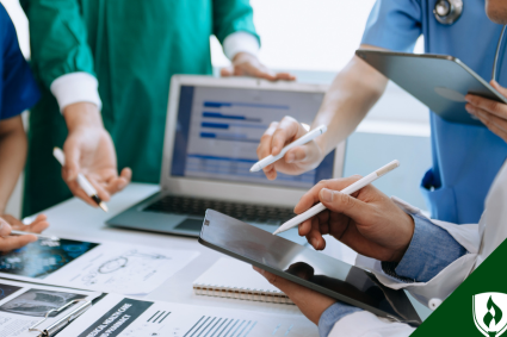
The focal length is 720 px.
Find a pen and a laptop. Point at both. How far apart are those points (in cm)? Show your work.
Pen: at (345, 191), depth ≈ 66.9 cm
Laptop: at (228, 156), depth ≈ 111.7 cm
Offset across the image ≈ 8.6 cm
Depth offset = 111.7 - 66.9 = 44.8 cm
Distance = sqrt(offset across the image^2 + depth offset^2) = sqrt(8.6^2 + 44.8^2) = 45.6 cm
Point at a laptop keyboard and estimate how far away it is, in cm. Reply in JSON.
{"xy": [223, 208], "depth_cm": 104.2}
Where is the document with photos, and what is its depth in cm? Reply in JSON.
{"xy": [78, 264], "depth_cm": 80.7}
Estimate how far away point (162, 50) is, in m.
1.204
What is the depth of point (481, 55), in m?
0.881
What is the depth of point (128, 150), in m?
1.254
